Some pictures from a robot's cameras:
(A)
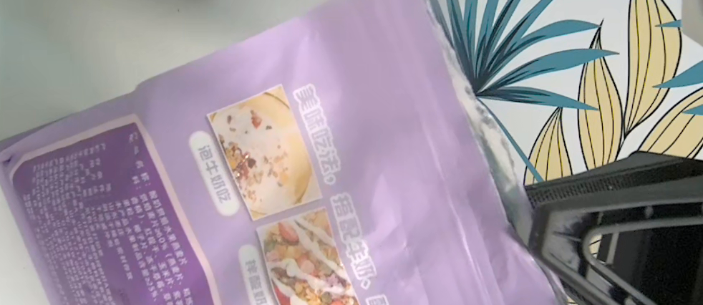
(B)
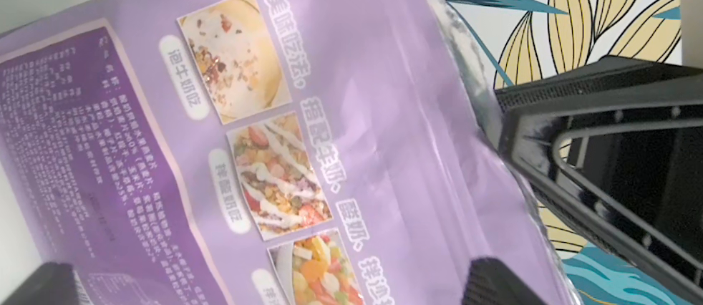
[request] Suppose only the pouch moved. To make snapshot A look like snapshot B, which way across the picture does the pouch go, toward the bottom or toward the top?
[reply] toward the top
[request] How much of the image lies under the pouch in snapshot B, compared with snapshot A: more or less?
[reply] more
